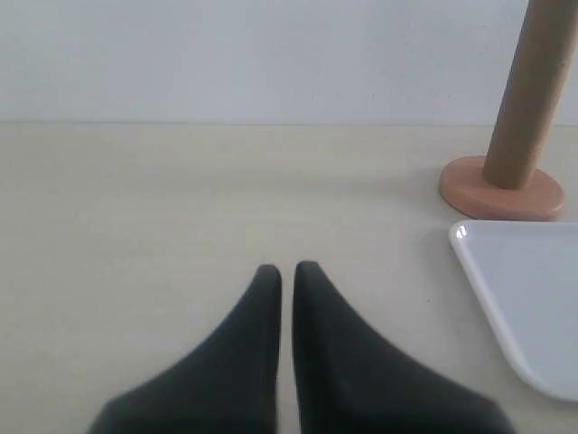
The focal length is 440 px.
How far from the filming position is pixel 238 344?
76 mm

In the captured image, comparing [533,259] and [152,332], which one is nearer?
[152,332]

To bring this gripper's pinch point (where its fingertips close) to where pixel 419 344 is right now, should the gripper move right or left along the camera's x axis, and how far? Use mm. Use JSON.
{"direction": "right", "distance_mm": 98}

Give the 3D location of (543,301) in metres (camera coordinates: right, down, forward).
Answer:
(0.213, 0.087, 0.374)

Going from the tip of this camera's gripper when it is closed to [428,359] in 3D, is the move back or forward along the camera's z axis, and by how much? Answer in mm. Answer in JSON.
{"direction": "forward", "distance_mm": 207}

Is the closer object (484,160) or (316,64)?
(484,160)

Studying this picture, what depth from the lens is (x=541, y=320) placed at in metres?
0.356

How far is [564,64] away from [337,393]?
46.0cm

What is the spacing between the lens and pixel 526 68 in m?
0.432

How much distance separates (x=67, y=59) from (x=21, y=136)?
0.130 metres

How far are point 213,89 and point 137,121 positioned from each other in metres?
0.130

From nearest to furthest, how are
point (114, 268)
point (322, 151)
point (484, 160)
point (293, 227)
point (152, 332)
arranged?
point (152, 332), point (114, 268), point (293, 227), point (484, 160), point (322, 151)

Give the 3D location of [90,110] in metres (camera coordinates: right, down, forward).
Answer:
(-0.295, -0.129, 0.673)

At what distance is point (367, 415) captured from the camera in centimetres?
5.2

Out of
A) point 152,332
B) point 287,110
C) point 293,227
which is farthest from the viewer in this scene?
point 287,110

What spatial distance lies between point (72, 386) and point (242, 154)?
0.363 m

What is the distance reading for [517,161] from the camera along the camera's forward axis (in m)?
0.479

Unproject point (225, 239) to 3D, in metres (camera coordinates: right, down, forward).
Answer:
(-0.062, 0.042, 0.445)

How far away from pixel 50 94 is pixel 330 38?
415mm

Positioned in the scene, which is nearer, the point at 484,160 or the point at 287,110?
the point at 484,160

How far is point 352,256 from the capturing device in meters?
0.425

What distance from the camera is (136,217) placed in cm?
47.7

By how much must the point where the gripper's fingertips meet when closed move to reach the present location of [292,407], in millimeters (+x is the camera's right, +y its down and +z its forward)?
(2, 106, 174)

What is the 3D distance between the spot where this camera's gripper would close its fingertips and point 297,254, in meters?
0.307

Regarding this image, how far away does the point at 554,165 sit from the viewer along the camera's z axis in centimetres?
58.2

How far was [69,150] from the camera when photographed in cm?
60.9

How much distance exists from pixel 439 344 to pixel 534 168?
0.256 m
